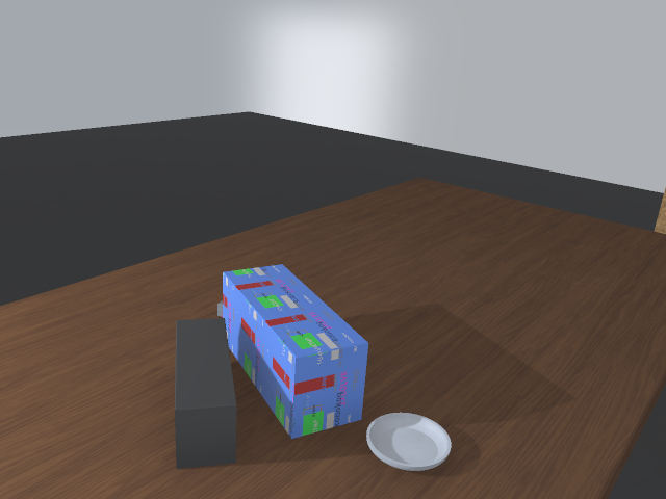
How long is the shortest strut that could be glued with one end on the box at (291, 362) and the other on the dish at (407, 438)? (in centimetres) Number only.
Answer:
1.5
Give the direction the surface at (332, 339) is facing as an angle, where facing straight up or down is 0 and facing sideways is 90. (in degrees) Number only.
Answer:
0
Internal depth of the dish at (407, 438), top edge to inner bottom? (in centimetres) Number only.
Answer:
0.8
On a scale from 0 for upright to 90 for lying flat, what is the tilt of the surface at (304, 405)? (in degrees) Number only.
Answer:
0
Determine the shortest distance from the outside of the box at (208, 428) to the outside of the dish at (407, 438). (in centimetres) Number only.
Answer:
9.9
